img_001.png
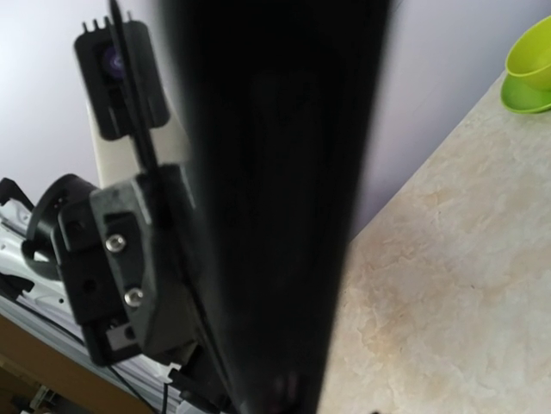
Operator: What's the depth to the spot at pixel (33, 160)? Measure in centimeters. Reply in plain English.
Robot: Looks like 61.4 centimetres.
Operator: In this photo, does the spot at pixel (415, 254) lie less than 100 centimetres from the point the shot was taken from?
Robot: Yes.
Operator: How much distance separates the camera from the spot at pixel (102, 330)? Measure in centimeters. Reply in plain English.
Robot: It's roughly 16.7 centimetres from the lens.
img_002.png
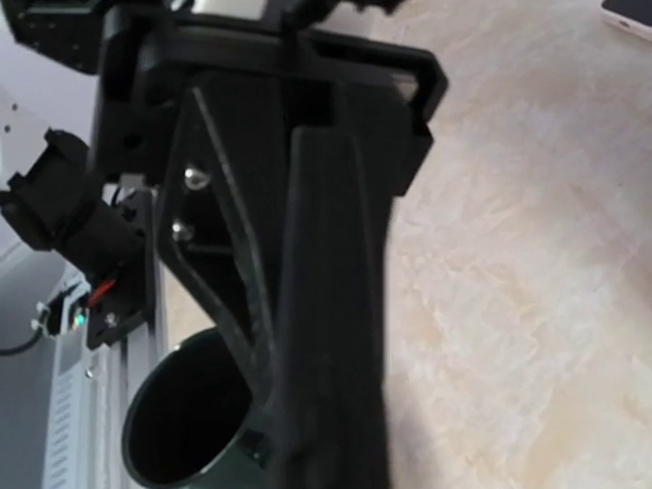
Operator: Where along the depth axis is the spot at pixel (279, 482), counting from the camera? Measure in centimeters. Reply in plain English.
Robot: Roughly 6.3 centimetres from the viewpoint.
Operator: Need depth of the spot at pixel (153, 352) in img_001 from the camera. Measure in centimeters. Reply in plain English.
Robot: Around 15.1 centimetres.
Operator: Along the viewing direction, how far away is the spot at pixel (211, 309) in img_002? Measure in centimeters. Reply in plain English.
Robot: Maybe 19.3 centimetres.
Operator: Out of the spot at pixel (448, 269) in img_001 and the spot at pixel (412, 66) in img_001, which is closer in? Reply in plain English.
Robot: The spot at pixel (448, 269) in img_001 is closer.
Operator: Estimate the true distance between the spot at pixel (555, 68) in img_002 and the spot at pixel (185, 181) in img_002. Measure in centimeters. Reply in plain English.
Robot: Around 36.0 centimetres.
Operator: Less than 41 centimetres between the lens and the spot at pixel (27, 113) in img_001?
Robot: No.
